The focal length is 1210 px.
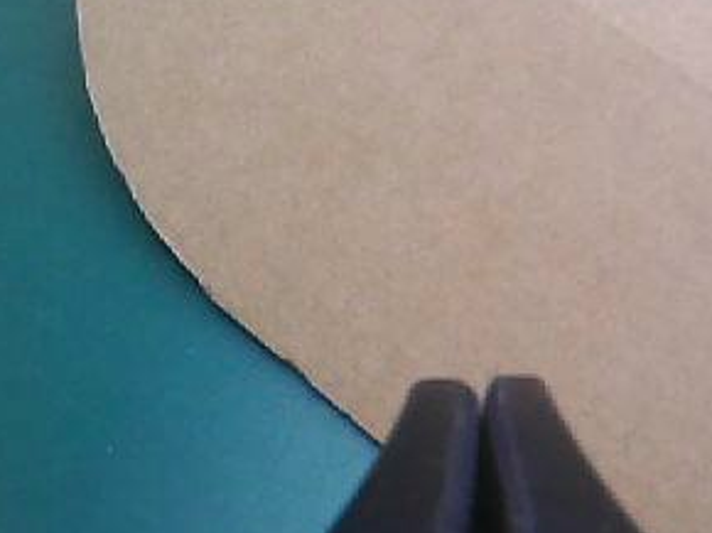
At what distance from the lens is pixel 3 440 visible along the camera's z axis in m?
0.262

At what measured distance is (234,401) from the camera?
0.261 metres

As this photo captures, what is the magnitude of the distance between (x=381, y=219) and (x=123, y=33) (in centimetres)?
8.3

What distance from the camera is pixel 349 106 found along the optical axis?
0.908 feet

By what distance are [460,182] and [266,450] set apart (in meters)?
0.070

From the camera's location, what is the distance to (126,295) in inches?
10.73

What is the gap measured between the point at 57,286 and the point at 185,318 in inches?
1.16

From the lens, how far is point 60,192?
0.930 ft

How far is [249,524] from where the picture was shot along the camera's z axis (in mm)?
252

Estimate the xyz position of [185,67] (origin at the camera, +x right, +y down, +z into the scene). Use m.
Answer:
(-0.041, -0.048, 0.291)

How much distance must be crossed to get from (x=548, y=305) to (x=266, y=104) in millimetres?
82

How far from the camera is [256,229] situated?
0.909 feet

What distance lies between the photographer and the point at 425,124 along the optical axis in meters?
0.270

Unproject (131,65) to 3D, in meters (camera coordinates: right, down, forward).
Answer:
(-0.054, -0.049, 0.295)

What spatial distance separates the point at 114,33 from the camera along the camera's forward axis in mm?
298

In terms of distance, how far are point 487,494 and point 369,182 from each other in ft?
0.574

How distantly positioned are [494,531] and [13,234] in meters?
0.204

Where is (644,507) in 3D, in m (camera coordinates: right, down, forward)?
(0.057, 0.047, 0.242)
